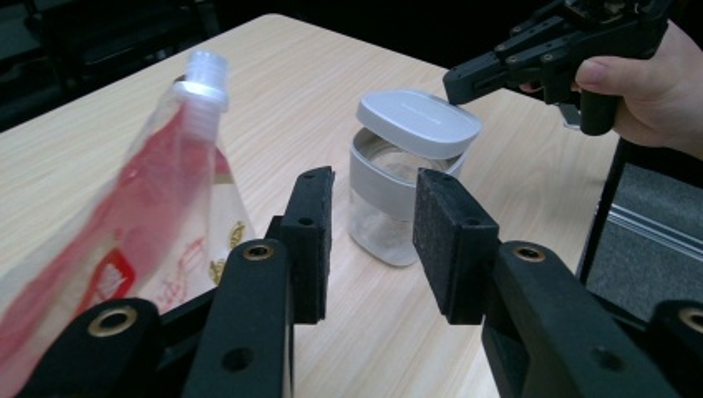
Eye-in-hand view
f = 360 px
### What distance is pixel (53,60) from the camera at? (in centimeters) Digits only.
105

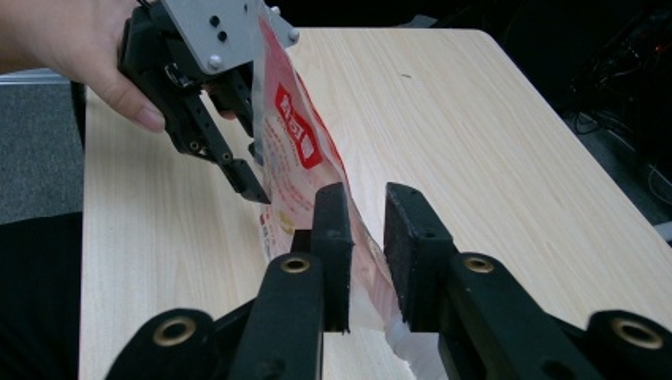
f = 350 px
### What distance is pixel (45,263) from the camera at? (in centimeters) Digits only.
32

